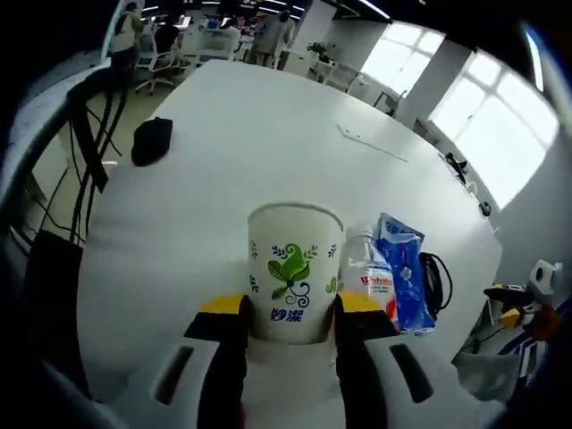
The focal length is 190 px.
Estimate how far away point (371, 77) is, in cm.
307.7
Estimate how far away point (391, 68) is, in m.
2.613
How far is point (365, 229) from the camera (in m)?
0.210
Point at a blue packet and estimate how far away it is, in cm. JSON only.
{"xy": [399, 249], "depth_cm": 22.1}
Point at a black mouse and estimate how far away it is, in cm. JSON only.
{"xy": [152, 138], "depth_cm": 19.3}
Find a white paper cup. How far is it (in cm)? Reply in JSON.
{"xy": [295, 239], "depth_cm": 9.9}
